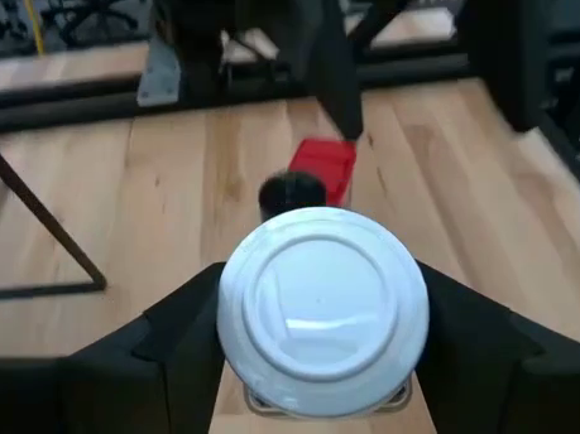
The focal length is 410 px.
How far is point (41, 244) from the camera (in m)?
0.395
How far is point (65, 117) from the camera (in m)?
0.503
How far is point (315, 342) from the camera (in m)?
0.078
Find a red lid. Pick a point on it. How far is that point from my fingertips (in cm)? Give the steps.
Where the fingertips would meet: pixel (316, 282), depth ≈ 11.0 cm
Red lid: pixel (324, 157), depth ≈ 32.0 cm
Forward = object depth - fingertip depth = 32.0 - 11.0 = 21.0 cm
Right of the fingertips ≈ 2.5 cm
Down from the fingertips ≈ -6.1 cm
Total distance = sqrt(forward^2 + right^2 + down^2) = sqrt(21.0^2 + 2.5^2 + (-6.1)^2) = 22.0 cm
